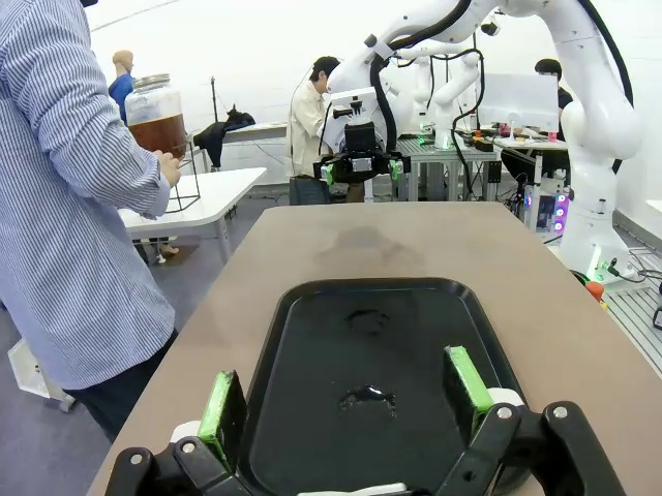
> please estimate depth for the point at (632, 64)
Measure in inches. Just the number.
83.2
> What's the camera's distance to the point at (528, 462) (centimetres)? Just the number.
9.6
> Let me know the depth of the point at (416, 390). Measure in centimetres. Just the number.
36.1
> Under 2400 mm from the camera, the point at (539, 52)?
No.
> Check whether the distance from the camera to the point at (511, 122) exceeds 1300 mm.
Yes.
